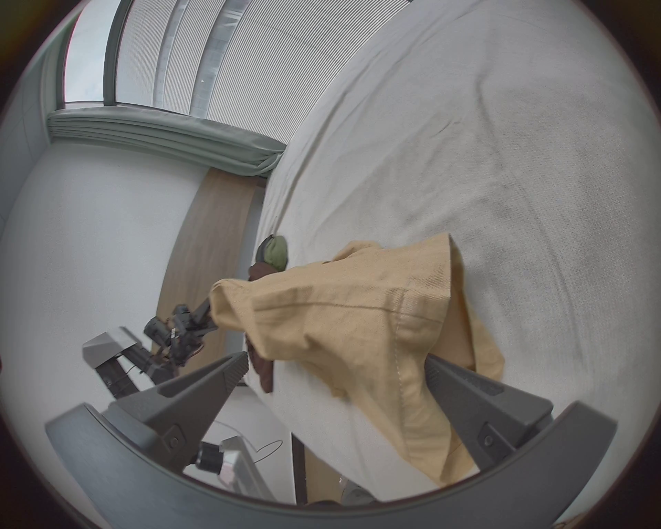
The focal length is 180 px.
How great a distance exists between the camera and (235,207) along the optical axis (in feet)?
3.619

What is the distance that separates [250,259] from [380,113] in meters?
1.019

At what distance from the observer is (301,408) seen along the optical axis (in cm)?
29.8

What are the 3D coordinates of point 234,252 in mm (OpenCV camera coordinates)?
(-586, -76, 1004)

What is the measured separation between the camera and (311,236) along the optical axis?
40.9 cm

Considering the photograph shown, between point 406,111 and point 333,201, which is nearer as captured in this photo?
point 406,111

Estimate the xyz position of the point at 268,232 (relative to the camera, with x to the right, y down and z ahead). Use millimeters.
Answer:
(-280, -144, 770)

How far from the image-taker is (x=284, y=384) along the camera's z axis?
1.243 feet

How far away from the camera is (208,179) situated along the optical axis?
1049 millimetres

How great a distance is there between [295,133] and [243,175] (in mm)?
486

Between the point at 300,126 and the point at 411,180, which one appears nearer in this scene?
the point at 411,180

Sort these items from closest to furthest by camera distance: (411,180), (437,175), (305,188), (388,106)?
(437,175) → (411,180) → (388,106) → (305,188)

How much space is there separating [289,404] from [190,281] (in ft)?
2.803

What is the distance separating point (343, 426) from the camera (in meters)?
0.200

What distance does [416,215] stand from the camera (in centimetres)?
18.9

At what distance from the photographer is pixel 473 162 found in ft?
0.436

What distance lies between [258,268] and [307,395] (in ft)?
1.454

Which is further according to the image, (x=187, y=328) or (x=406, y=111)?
(x=187, y=328)

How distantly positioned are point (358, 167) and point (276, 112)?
3.627 ft

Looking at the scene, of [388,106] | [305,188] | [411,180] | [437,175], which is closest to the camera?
[437,175]

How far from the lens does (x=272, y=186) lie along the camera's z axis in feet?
3.422

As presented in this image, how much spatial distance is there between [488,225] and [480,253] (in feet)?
0.084

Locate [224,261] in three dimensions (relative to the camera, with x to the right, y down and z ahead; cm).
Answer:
(-62.1, -1.8, 95.7)
